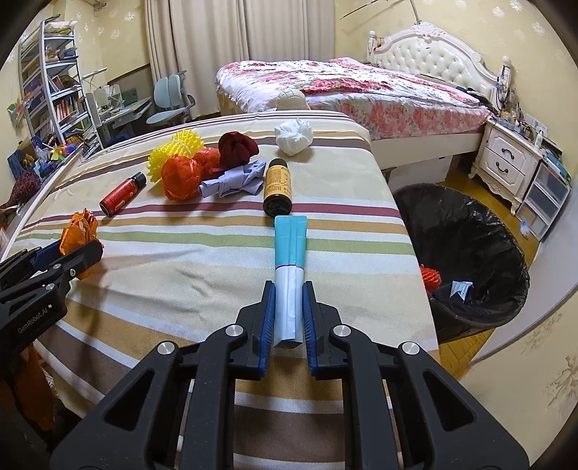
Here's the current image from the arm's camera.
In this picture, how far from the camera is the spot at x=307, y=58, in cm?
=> Estimated at 239.3 centimetres.
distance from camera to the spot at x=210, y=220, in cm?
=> Its depth is about 18.6 centimetres.
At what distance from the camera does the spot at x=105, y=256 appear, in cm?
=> Depth: 16.0 centimetres.
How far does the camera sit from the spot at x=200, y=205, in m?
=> 0.203 metres or so.
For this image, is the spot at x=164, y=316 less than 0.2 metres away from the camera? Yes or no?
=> Yes
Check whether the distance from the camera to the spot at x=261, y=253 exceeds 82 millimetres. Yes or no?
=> Yes
